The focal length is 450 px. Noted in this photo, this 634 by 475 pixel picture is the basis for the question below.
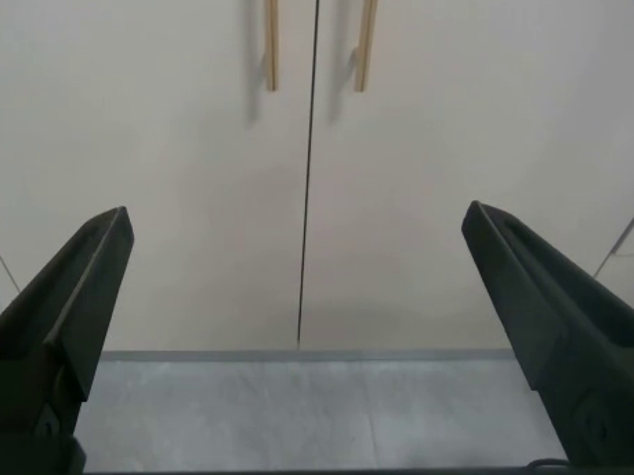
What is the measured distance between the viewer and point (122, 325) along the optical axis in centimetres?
63.5

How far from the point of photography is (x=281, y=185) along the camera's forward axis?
0.499 metres

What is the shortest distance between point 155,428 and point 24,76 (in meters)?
0.560

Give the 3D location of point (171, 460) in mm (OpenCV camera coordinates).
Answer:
(-228, 351, 664)

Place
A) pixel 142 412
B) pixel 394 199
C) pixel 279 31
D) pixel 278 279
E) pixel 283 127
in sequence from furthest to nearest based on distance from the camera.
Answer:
pixel 142 412
pixel 278 279
pixel 394 199
pixel 283 127
pixel 279 31

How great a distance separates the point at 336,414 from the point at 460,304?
0.276 meters

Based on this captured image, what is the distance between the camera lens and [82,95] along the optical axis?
402mm

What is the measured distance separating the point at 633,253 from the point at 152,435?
2.470 feet

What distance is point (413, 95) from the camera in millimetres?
443

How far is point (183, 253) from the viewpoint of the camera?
55.1cm

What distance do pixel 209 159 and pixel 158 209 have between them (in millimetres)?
94

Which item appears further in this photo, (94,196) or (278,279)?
(278,279)

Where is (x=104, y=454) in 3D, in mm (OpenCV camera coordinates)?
(-337, 345, 656)

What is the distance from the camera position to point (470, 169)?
0.510 m

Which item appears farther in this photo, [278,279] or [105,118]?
[278,279]

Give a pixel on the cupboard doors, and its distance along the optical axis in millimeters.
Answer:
(213,194), 496 millimeters

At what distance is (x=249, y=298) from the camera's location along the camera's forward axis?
24.48 inches

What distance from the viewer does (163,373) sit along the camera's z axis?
756mm
